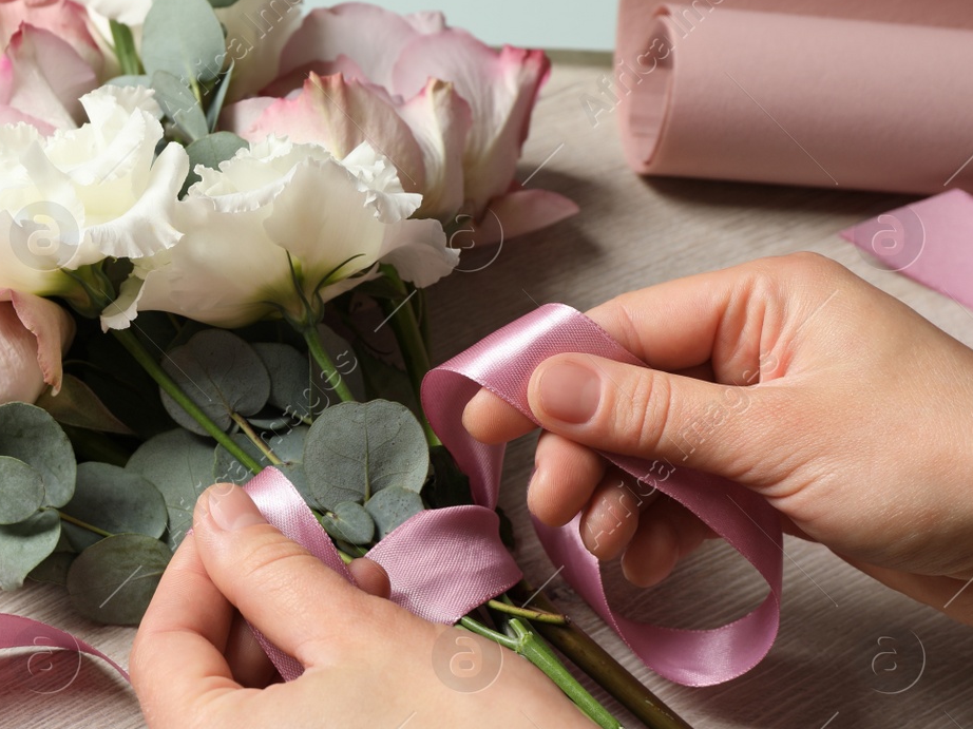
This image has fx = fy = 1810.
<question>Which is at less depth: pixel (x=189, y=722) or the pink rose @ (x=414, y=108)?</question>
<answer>Pixel (x=189, y=722)</answer>
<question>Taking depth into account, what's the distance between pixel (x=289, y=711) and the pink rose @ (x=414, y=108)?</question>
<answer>Approx. 16.3 cm</answer>
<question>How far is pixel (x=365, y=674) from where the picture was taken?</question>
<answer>Approx. 36.3 cm</answer>
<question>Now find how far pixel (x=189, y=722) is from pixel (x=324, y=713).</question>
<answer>Approx. 2.8 cm</answer>
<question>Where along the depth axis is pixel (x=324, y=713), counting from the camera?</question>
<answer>Approx. 35.9 cm</answer>
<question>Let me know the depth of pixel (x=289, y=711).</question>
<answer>Approx. 36.0 cm</answer>
